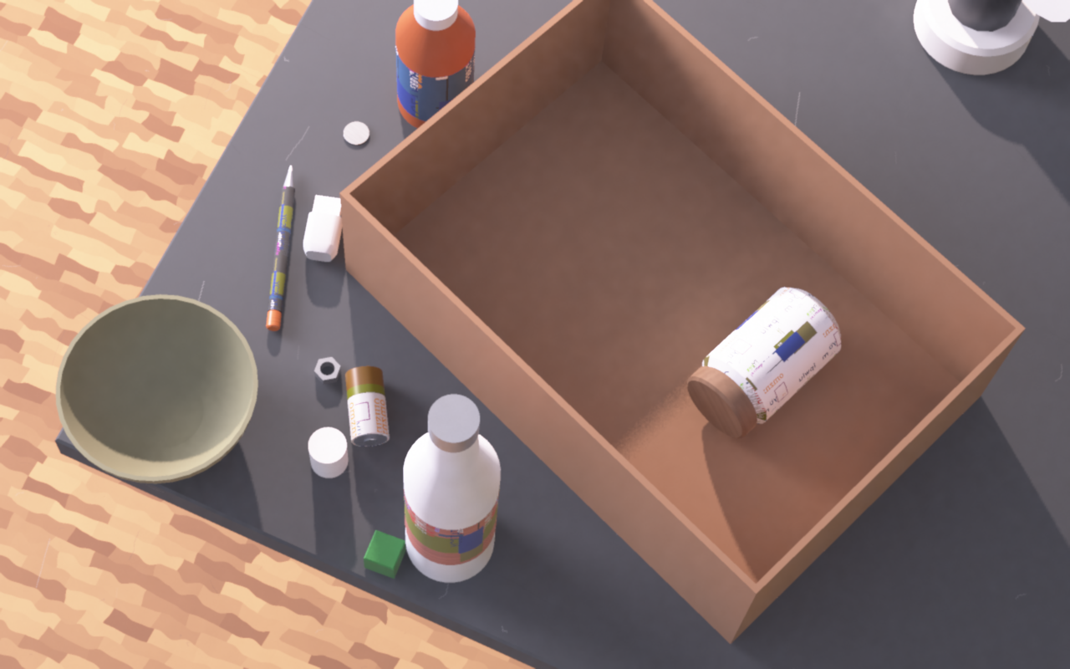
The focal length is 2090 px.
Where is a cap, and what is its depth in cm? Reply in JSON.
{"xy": [328, 452], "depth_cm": 140.5}
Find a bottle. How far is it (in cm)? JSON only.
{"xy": [433, 58], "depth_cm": 145.0}
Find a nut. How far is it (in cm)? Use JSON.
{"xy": [327, 363], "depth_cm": 145.8}
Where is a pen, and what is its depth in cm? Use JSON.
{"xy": [281, 253], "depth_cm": 148.5}
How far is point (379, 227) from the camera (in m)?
1.374
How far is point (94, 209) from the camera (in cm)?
248.1
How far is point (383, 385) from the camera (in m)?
1.441
